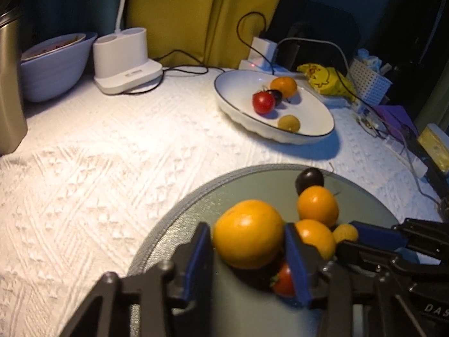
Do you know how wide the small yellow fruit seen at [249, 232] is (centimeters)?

I'd estimate 4.1 centimeters.

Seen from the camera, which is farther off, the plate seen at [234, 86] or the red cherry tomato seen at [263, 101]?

The plate is further.

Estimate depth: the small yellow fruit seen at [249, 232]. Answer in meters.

0.097 meters, roughly.

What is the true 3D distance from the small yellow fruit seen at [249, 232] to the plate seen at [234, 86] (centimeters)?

Somewhere around 24.1 centimeters.

